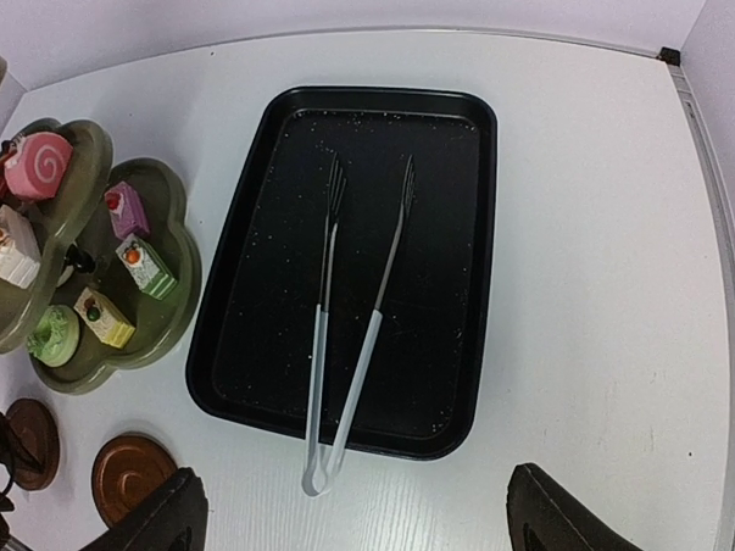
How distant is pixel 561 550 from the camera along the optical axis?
68mm

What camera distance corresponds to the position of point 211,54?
1.663 ft

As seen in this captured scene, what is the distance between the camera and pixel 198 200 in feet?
1.376

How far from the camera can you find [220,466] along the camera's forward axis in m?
0.324

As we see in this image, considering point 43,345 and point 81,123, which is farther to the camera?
point 43,345

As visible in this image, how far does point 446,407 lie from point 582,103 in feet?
1.168

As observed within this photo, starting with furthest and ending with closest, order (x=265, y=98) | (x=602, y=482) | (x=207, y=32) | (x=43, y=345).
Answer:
1. (x=207, y=32)
2. (x=265, y=98)
3. (x=43, y=345)
4. (x=602, y=482)

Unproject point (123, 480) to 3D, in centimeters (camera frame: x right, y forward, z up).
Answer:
(-23.3, 32.1, -19.7)

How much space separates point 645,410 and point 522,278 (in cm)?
16.2

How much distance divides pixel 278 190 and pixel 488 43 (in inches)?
12.28

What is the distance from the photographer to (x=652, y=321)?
0.315 m

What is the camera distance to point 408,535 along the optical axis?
0.287 metres

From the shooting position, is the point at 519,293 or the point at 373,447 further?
the point at 519,293

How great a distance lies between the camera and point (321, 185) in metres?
0.402

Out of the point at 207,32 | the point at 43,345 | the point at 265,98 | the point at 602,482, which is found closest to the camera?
the point at 602,482

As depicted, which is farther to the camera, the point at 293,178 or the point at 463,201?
the point at 293,178

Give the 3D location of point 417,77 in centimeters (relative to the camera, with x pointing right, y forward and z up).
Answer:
(5.7, 43.8, 22.4)

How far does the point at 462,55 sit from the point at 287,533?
20.75 inches

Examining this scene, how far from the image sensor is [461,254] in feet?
1.179

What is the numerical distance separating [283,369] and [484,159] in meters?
0.265

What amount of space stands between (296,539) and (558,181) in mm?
402

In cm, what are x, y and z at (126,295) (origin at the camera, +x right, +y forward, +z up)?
(-25.2, 38.8, -2.0)

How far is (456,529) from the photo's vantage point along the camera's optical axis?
28.4cm
